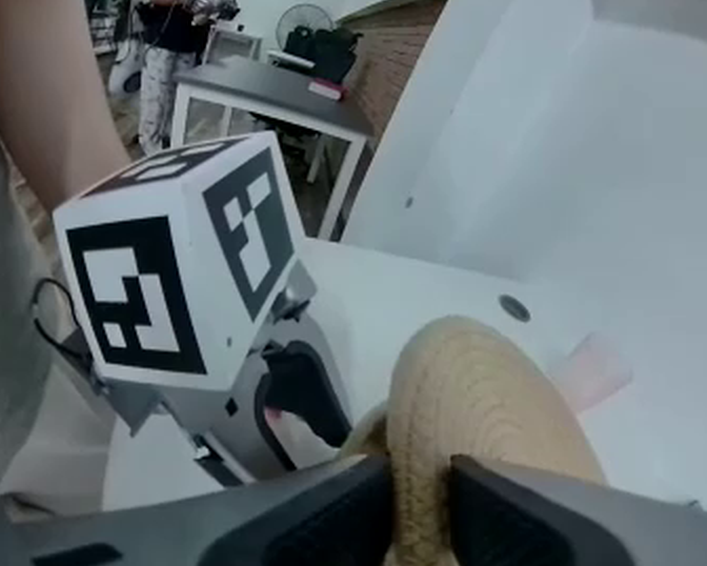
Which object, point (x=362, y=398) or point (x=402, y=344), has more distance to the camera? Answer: point (x=402, y=344)
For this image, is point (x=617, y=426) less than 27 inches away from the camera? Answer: yes
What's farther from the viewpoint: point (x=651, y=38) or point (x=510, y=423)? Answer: point (x=651, y=38)
